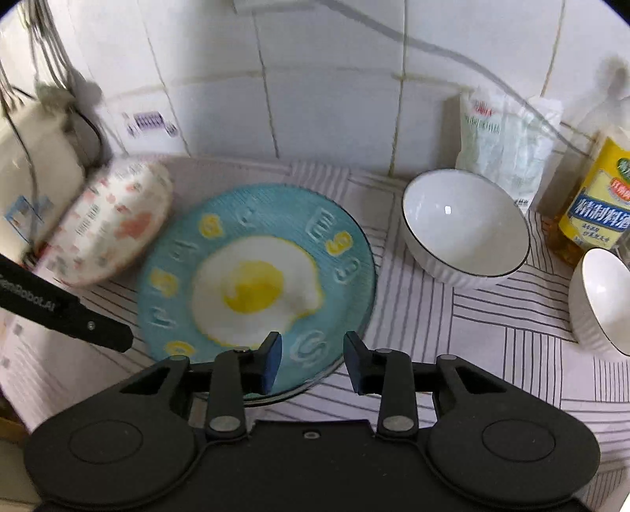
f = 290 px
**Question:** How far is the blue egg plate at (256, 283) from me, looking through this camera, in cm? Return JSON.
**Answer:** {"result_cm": 25.1}

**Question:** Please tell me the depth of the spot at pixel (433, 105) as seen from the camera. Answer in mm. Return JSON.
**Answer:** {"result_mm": 251}

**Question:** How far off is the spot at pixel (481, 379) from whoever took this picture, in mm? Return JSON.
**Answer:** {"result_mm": 73}

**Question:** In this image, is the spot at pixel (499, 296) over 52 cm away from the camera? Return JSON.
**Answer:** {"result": false}

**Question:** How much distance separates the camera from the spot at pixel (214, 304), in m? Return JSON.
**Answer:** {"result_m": 0.238}

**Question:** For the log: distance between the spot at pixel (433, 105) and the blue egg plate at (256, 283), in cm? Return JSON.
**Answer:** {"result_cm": 25.3}

